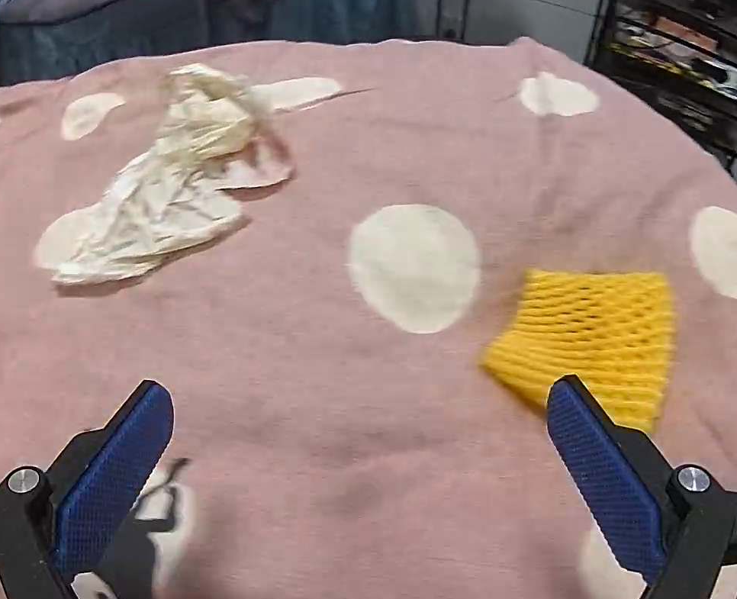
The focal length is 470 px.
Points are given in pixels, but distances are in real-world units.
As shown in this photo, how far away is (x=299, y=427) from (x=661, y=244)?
0.697 feet

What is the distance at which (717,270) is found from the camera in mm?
212

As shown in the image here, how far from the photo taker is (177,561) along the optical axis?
11.9 cm

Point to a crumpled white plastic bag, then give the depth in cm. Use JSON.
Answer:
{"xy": [165, 188], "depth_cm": 24.3}

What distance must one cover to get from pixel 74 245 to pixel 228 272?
4.32 inches

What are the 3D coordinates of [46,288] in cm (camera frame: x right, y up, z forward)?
(-17.9, 0.1, 21.7)

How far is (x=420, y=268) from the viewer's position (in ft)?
0.77

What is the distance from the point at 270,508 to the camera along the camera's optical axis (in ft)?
0.47

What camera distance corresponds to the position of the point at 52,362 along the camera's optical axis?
0.19m

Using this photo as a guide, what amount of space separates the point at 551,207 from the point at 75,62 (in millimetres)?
1278

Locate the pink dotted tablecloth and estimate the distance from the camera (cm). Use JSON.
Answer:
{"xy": [283, 349], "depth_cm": 19.8}

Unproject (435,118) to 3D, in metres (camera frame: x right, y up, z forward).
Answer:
(0.045, 0.119, 0.293)

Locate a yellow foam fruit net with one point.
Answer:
(588, 341)

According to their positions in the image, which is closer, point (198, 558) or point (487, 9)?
point (198, 558)

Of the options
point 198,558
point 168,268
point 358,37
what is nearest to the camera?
point 198,558

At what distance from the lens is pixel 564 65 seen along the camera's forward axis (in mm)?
345

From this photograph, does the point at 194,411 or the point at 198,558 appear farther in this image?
the point at 194,411

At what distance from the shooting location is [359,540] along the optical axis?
5.49 inches

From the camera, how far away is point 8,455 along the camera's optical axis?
0.496 feet

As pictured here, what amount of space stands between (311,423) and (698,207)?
0.26 m
